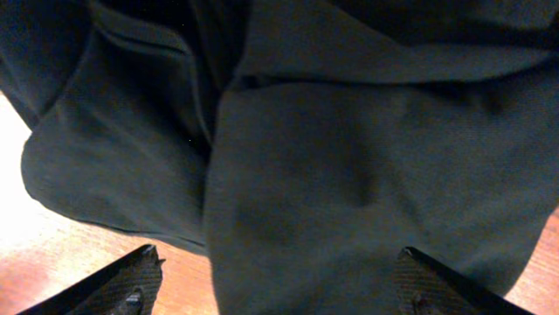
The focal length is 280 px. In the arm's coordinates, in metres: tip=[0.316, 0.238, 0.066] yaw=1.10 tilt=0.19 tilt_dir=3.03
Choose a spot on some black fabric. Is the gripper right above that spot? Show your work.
Black fabric: pixel (381, 138)
Where the gripper would land: (284, 194)
Offset right in the image ≈ 0.050 m
Offset up in the image ≈ 0.030 m
Image right, in the arm's axes = (cos(yaw), sin(yaw)) = (cos(1.10), sin(1.10)) = (0.454, 0.891)
Image up, in the arm's axes = (-sin(yaw), cos(yaw)) = (-0.891, 0.454)
Move = offset right × image right + offset up × image up = 0.050 × (0.454, 0.891) + 0.030 × (-0.891, 0.454) = (-0.004, 0.058) m
New position = tip + move = (0.316, 0.238) + (-0.004, 0.058) = (0.312, 0.296) m
Distance to move = √((-0.004)² + 0.058²) = 0.058 m
Lined up (within 0.02 m)? 0.058 ≥ 0.02, so no
